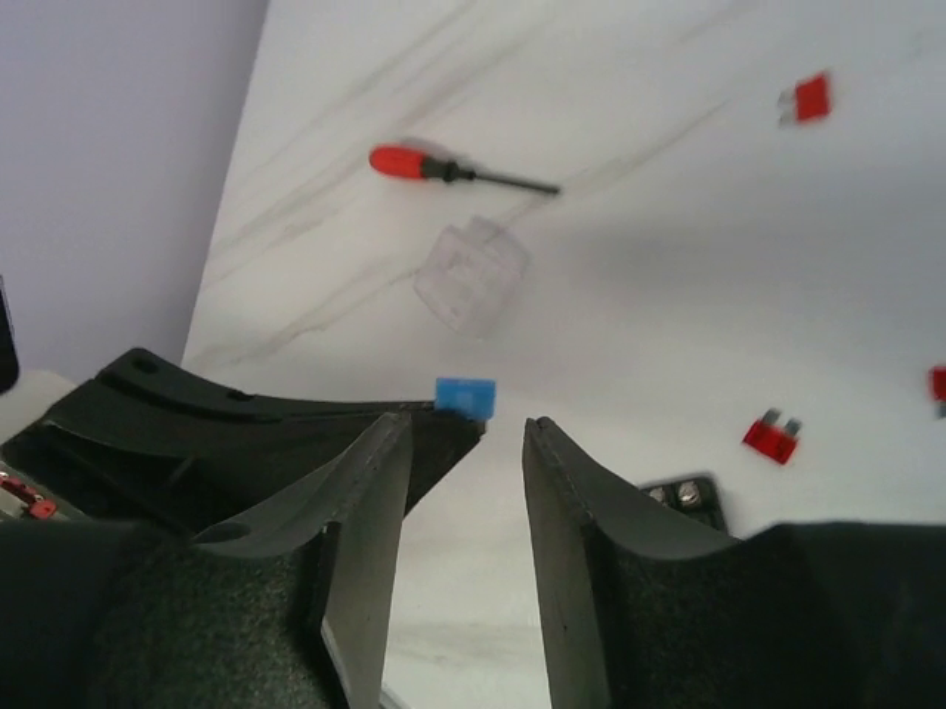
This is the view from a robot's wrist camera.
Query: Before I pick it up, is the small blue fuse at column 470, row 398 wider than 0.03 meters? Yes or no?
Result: No
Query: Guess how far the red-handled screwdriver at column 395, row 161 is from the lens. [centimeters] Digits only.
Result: 41.0
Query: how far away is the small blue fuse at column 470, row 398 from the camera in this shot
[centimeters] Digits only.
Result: 18.4
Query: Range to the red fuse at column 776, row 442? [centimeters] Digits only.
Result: 23.9
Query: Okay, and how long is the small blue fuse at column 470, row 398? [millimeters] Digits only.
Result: 19
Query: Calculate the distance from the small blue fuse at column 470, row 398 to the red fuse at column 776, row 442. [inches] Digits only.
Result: 5.5
